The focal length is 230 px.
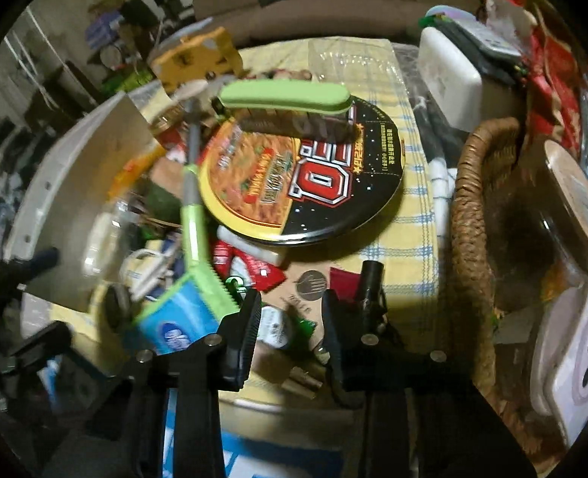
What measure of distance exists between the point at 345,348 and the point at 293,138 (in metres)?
0.159

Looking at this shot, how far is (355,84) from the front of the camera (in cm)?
26.4

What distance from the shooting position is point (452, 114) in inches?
7.13

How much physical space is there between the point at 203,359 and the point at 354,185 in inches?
5.18

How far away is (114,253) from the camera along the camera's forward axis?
0.205 m

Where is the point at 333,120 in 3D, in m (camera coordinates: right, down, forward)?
(0.027, -0.081, 0.144)

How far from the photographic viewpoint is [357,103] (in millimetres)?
178

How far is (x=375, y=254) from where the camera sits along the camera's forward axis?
0.173 m

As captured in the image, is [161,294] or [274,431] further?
[161,294]

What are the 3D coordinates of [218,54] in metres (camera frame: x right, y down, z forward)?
(-0.109, -0.270, 0.249)

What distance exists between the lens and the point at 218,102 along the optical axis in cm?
18.7

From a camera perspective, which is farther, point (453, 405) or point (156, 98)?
point (156, 98)

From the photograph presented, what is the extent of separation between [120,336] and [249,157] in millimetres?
219

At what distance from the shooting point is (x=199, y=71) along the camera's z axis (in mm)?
274

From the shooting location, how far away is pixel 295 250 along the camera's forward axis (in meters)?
0.186

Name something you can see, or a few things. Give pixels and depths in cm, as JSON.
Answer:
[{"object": "wicker basket", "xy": [472, 227], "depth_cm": 9.7}, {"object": "brown card", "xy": [303, 291], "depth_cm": 17.1}, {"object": "noodle bowl", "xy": [303, 175], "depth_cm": 16.0}]

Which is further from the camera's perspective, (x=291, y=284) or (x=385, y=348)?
(x=291, y=284)

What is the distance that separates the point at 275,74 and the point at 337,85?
14.8 centimetres
